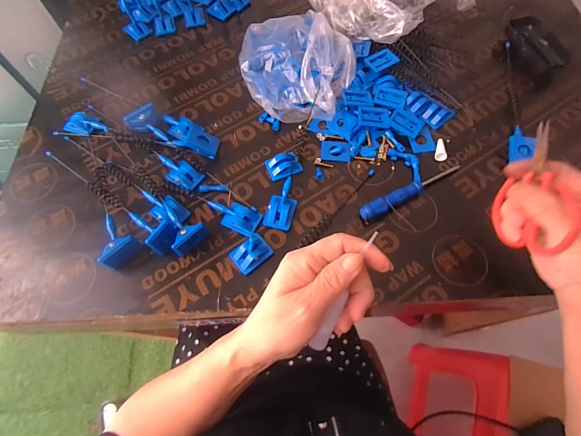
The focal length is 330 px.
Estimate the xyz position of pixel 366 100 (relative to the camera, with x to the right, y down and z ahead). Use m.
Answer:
(0.111, -0.172, 0.480)

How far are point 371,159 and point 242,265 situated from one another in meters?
0.23

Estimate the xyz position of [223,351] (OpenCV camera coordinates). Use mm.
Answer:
(-57, 113, 277)

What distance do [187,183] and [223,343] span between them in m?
0.23

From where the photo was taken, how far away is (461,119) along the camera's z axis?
0.48 meters

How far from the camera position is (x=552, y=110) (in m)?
0.48

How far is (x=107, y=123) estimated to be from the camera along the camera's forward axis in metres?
0.49

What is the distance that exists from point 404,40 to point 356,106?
0.15 m

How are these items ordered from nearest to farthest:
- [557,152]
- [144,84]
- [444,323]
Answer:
1. [557,152]
2. [144,84]
3. [444,323]

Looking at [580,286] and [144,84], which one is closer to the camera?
[580,286]

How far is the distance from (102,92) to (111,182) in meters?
0.17

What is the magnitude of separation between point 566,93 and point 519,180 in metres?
0.30

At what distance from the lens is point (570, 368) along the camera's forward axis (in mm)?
317

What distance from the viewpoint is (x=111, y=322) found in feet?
1.27

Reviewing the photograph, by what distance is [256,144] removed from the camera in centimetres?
47.3

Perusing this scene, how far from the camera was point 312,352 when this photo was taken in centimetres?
53.4

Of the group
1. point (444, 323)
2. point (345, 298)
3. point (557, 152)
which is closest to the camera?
point (345, 298)

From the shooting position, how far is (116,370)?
1.09m

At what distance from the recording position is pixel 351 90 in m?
0.49

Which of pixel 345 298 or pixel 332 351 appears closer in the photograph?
pixel 345 298

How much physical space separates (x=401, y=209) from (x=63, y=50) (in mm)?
631

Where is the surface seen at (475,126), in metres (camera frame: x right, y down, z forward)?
(0.265, -0.132, 0.470)

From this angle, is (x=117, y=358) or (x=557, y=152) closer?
(x=557, y=152)
